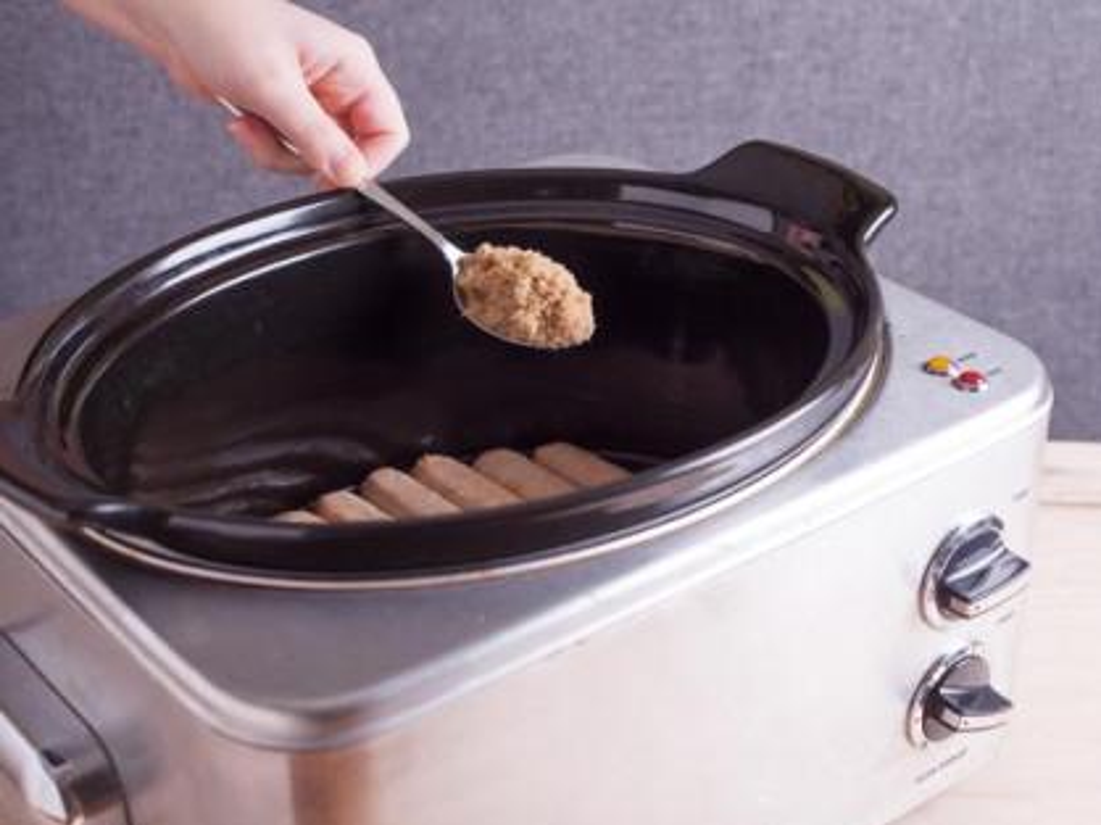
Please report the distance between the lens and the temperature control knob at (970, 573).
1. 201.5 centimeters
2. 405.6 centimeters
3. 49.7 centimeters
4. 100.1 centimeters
4
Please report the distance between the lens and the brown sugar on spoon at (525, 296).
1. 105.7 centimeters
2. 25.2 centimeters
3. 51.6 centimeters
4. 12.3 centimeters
1
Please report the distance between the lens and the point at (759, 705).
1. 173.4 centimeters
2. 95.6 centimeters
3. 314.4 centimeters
2
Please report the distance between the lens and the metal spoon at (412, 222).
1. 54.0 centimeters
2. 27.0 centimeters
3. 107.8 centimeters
3
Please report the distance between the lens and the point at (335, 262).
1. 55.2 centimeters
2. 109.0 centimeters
2
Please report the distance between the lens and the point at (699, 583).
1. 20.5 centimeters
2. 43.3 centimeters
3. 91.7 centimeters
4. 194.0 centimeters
3
